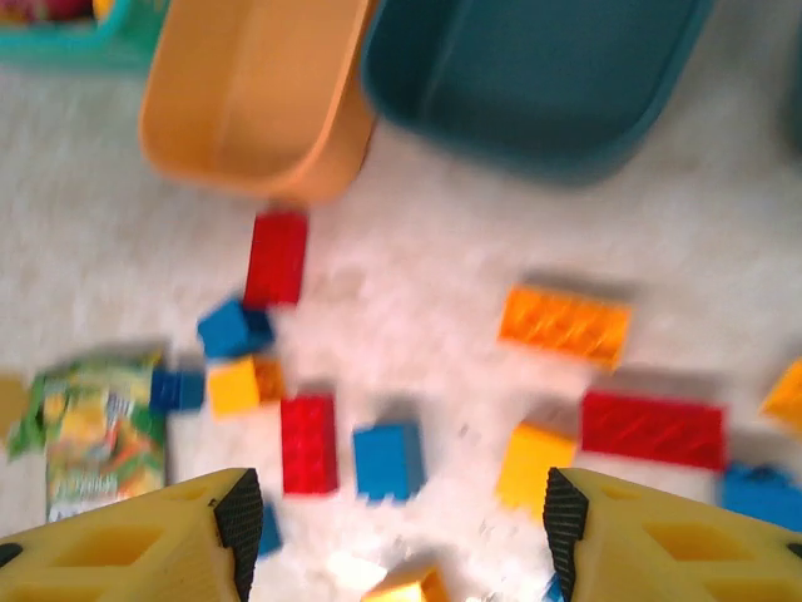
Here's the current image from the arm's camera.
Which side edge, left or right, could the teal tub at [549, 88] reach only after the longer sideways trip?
left
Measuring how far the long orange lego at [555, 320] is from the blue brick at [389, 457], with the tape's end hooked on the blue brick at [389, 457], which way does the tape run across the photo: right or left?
right
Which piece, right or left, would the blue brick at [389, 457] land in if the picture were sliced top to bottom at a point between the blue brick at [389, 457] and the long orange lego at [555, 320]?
left
